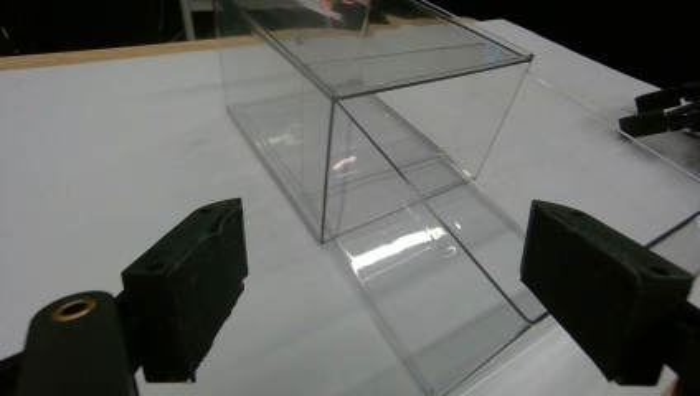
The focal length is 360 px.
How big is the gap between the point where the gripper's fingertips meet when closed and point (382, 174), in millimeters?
196

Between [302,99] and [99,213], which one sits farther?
[99,213]

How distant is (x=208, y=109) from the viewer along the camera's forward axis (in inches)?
13.55

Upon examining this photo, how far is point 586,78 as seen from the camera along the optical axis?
539mm

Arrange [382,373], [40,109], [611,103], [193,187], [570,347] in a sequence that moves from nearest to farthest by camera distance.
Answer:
[382,373] → [570,347] → [193,187] → [40,109] → [611,103]

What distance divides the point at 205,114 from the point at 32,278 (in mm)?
189

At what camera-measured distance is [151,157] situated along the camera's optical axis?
28.5 cm

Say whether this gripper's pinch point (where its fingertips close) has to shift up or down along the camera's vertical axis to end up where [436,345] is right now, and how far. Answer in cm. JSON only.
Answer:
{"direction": "down", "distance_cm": 7.8}

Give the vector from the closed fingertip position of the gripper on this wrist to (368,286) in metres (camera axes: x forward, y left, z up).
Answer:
(0.113, -0.002, -0.050)

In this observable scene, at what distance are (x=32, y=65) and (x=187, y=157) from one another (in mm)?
232

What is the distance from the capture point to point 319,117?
190mm

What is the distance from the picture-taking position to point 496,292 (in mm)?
234

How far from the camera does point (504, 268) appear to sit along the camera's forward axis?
9.86 inches

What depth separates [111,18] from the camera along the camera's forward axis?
4.306 ft

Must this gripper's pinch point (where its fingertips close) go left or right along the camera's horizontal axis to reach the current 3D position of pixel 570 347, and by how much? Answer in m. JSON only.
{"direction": "right", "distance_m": 0.122}

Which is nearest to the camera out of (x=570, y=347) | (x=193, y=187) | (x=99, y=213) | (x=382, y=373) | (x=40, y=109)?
(x=382, y=373)

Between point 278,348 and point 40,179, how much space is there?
0.711 feet

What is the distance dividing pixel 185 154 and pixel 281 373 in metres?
0.196

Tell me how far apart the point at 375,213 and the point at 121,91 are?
28.1 centimetres

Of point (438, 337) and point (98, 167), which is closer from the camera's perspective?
point (438, 337)

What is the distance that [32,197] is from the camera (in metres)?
0.243

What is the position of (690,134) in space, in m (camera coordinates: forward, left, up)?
(0.443, -0.428, 0.079)

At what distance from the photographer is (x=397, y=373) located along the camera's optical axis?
0.620ft

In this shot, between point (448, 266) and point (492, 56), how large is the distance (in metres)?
0.144

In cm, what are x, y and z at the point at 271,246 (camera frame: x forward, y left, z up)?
(23.8, 5.1, -3.3)

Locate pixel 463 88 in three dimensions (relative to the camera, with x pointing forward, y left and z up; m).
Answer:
(0.278, -0.090, 0.085)

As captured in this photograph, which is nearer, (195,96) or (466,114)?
(466,114)
